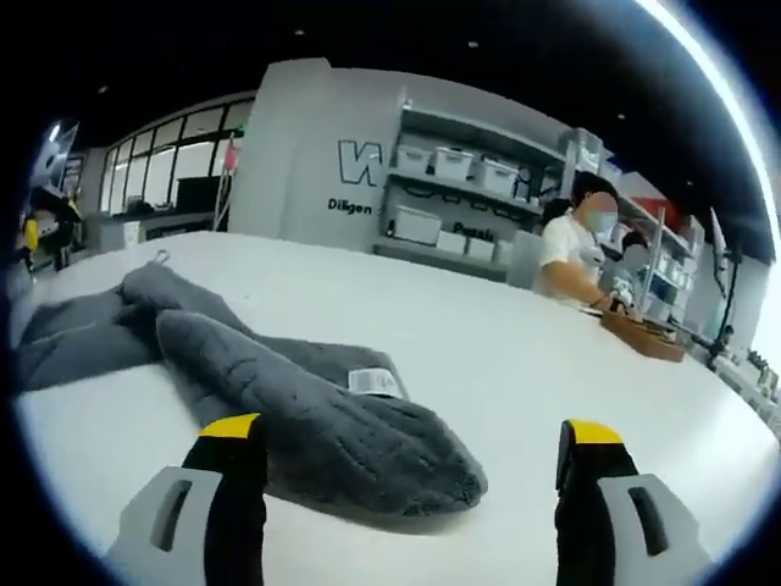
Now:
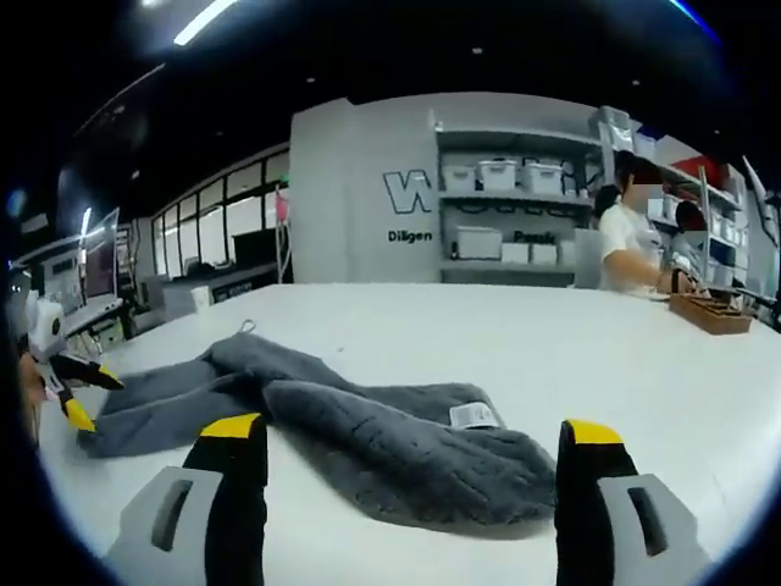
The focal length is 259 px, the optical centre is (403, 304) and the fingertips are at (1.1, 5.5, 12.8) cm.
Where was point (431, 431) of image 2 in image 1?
[320, 388]
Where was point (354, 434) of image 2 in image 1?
[229, 375]
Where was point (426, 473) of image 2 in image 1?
[303, 434]
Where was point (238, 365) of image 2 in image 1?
[140, 293]
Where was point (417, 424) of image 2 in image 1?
[306, 378]
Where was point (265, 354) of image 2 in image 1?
[167, 285]
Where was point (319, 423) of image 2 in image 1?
[195, 357]
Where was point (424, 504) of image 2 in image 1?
[299, 474]
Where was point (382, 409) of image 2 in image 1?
[268, 354]
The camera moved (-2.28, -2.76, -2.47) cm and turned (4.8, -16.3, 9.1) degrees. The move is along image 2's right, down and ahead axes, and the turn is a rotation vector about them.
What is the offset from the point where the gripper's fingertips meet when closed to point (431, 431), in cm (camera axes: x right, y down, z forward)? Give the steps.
Same point in image 1: (320, 388)
Lens distortion: too large to triangulate
Depth by eye ≈ 18.5 cm
Right of the camera ≈ 2.1 cm
Down from the camera ≈ 9.9 cm
From the fingertips = (right, down, depth) - fingertips = (2.1, 9.9, 18.5) - (1.1, 5.5, 12.8) = (1.0, 4.4, 5.7) cm
Is that point where the fingertips would close? no
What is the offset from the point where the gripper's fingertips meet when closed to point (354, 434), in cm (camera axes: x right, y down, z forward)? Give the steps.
Same point in image 1: (229, 375)
Lens distortion: large, but it has little effect on this depth
Without the rotation = (229, 375) rotated by (-4.8, 16.3, -9.1) degrees = (330, 407)
Parallax in y = 407 - 434 = -27 px
Pixels from centre = 407 - 304 = 103 px
Depth = (focal length · move down - pixels from centre · move ahead) / parallax = (259 · (-2.76) - 103 · (-2.47)) / (-27) = (-714.84 - (-254.41)) / (-27) = -460.43 / (-27) = 17.1 cm
Right of the camera ≈ -3.6 cm
Down from the camera ≈ 9.5 cm
From the fingertips = (right, down, depth) - fingertips = (-3.6, 9.5, 17.1) - (1.1, 5.5, 12.8) = (-4.7, 4.0, 4.3) cm
Is that point where the fingertips would close? no
